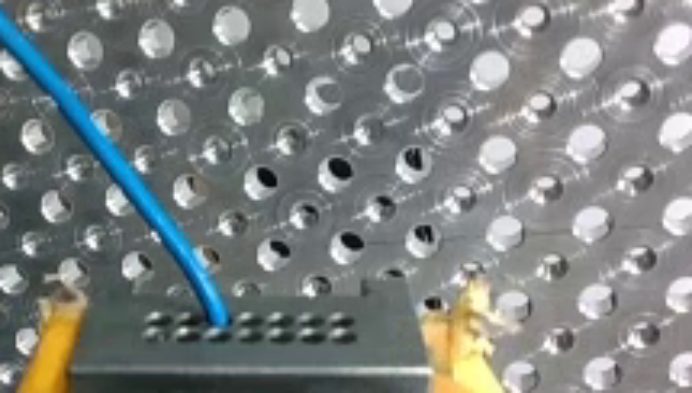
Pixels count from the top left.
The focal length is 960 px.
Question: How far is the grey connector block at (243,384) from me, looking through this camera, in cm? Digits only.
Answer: 11.0

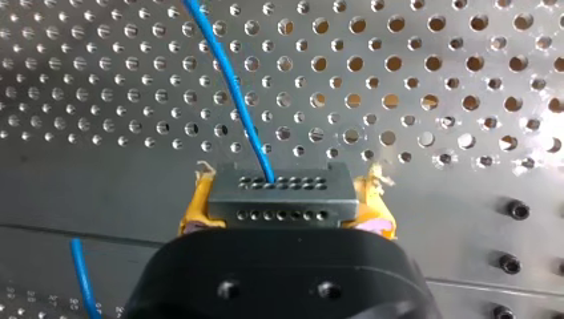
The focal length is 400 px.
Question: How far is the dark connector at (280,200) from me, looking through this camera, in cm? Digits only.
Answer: 11.5

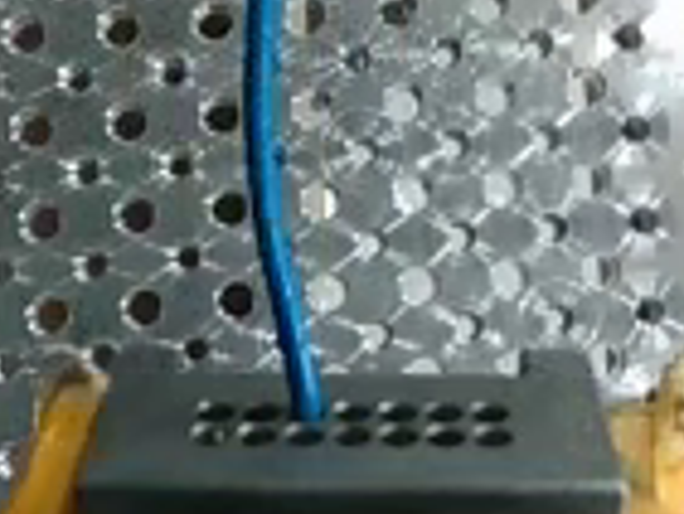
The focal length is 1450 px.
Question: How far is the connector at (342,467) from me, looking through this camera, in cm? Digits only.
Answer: 11.6

